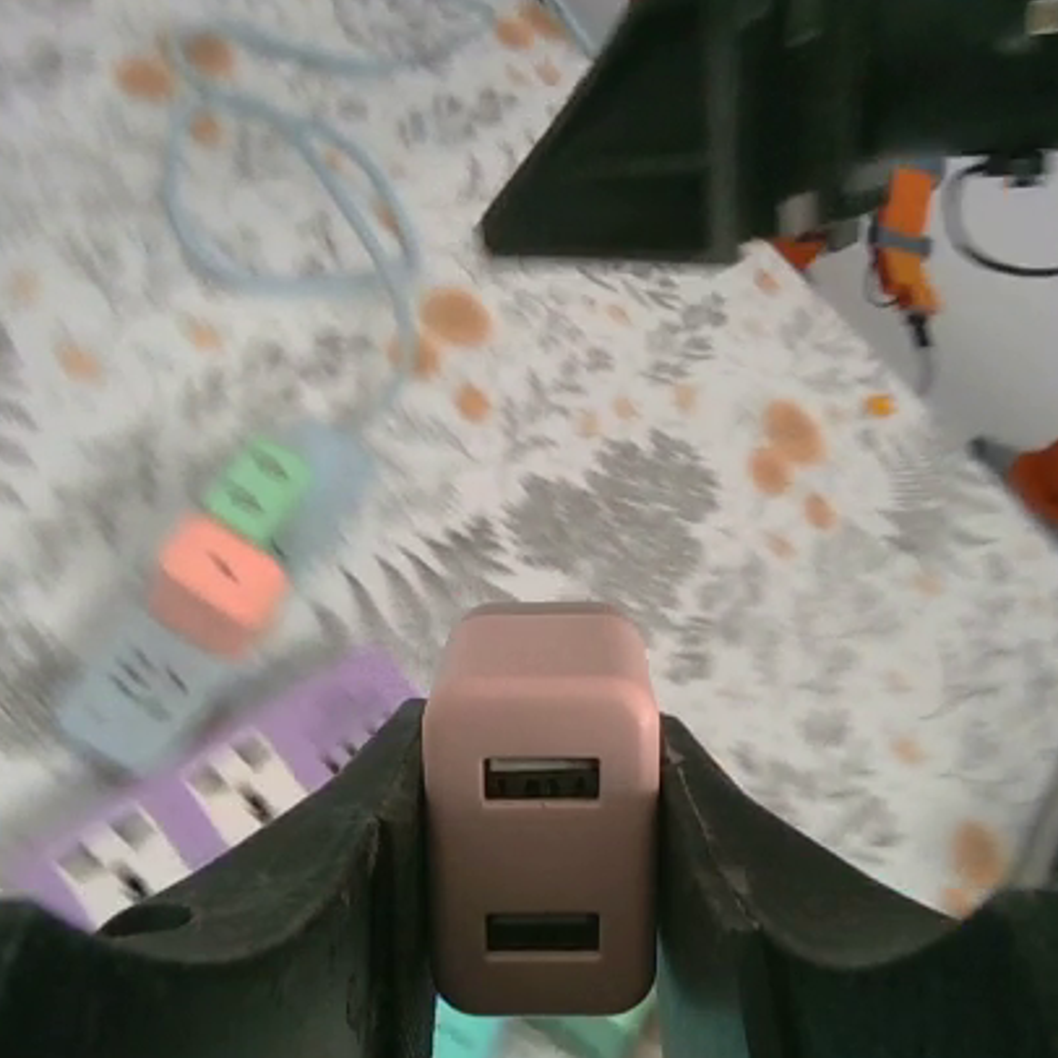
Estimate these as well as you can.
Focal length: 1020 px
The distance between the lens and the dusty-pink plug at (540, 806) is 4 inches.
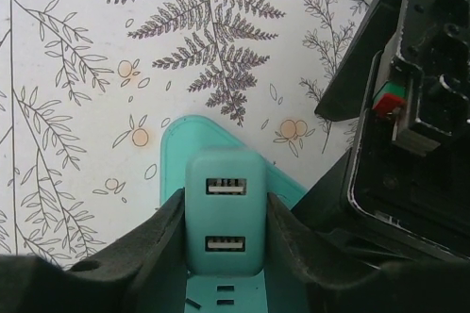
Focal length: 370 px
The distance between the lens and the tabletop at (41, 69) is 7 inches.
